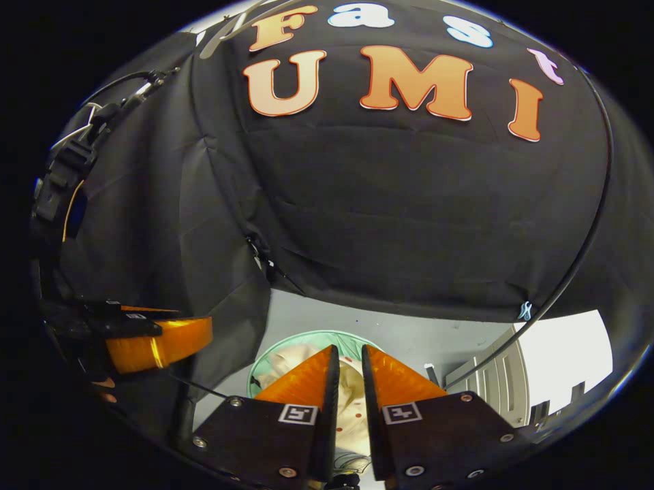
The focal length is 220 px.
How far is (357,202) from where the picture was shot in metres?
0.77

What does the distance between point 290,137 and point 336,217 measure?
0.38m

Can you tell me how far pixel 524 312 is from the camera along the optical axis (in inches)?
38.28

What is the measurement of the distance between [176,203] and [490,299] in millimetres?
1790

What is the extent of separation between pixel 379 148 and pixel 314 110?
0.26m

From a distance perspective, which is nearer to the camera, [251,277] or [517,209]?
[517,209]

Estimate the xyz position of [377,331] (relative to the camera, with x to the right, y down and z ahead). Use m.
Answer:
(0.256, 0.510, 1.019)

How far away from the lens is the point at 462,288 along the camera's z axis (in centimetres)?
100.1

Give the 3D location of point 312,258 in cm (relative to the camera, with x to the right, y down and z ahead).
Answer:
(-6.6, 7.1, 96.7)

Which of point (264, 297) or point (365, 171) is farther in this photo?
point (264, 297)

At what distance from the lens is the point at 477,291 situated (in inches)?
39.46

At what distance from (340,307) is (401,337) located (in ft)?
1.25

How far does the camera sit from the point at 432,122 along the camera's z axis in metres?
0.55

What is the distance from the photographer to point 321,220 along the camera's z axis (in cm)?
83.5

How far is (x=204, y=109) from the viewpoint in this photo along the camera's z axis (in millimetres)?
632

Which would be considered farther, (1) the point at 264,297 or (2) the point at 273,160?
(1) the point at 264,297

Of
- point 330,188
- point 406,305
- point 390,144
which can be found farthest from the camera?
point 406,305

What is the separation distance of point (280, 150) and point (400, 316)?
1089 millimetres

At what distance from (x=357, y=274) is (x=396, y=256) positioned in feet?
0.68

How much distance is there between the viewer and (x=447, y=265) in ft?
2.97

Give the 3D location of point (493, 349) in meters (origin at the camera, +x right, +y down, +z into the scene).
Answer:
(0.501, 0.364, 0.443)

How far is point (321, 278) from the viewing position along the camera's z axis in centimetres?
104.5

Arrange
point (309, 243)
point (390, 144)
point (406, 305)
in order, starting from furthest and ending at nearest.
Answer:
point (406, 305), point (309, 243), point (390, 144)
